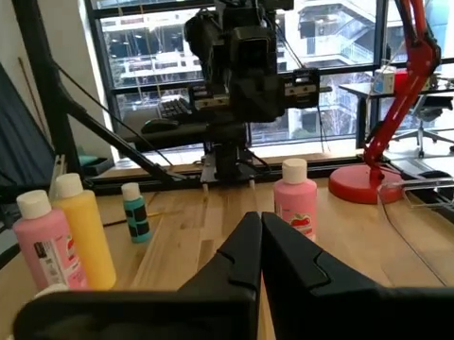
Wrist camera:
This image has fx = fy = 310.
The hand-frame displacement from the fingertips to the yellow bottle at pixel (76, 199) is 0.201 metres to the left, 0.106 metres down and 0.234 metres forward.
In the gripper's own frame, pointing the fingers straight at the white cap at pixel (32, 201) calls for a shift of 0.221 metres to the left and 0.085 metres down.
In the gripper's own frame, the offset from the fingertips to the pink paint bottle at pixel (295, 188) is 0.057 metres to the right, 0.083 metres down and 0.218 metres forward.
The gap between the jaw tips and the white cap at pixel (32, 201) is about 0.302 metres.
